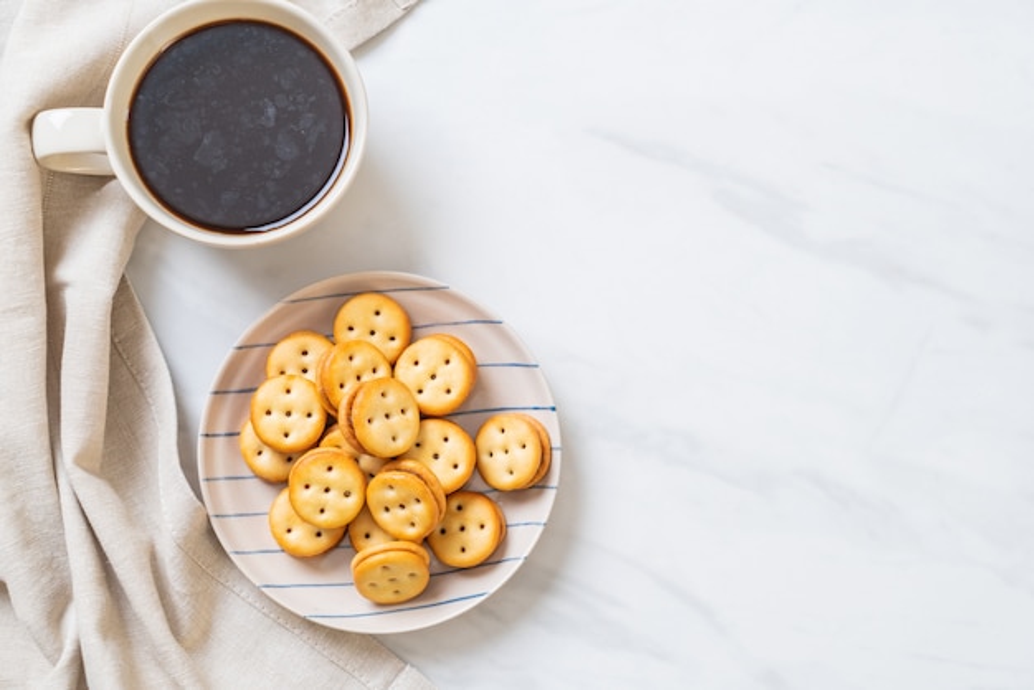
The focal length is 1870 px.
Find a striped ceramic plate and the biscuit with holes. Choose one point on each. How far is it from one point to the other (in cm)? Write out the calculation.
Striped ceramic plate: pixel (331, 570), depth ~ 84.2 cm
Biscuit with holes: pixel (436, 373), depth ~ 82.9 cm
Offset in the image plane ~ 10.1 cm
Depth offset = 84.2 - 82.9 = 1.3 cm
Total distance = sqrt(offset in the image plane**2 + depth offset**2) = sqrt(10.1**2 + 1.3**2) = 10.2 cm
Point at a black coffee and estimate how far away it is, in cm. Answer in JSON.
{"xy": [238, 126], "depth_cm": 77.7}
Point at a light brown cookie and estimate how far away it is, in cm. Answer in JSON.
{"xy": [380, 418], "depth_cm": 81.0}
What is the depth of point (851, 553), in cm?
87.7
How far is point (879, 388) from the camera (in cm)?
87.9
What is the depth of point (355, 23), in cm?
84.6
